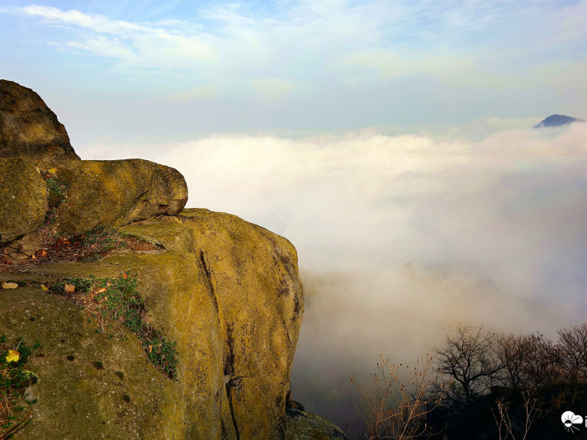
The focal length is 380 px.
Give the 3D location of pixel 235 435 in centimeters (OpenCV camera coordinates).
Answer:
(-261, 976, 1714)

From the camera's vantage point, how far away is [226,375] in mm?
18180

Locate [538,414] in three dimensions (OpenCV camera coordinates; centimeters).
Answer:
(2030, 1615, 3053)

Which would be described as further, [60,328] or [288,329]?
[288,329]

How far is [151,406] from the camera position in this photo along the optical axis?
9539 millimetres

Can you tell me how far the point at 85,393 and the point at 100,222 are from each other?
8.32 m

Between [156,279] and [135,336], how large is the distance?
2.31 meters

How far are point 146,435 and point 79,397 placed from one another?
6.21 ft

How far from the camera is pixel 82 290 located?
10307mm

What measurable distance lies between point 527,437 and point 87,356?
36.3m

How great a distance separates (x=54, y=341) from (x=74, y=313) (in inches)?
37.7

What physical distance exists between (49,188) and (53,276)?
5032mm

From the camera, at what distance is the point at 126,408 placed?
29.2 feet

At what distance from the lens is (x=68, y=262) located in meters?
12.5

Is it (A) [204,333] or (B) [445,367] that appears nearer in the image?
(A) [204,333]

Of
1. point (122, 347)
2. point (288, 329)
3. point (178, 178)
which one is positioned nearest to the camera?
point (122, 347)

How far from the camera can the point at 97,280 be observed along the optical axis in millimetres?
10755

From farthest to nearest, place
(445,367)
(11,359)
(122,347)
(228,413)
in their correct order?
(445,367)
(228,413)
(122,347)
(11,359)

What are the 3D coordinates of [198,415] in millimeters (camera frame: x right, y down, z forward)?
(-3056, 6306, 12242)

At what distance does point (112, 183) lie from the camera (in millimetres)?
15802

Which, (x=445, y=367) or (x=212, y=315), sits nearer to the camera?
(x=212, y=315)

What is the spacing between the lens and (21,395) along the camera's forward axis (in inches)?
290

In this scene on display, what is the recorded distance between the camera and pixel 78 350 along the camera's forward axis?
8836mm
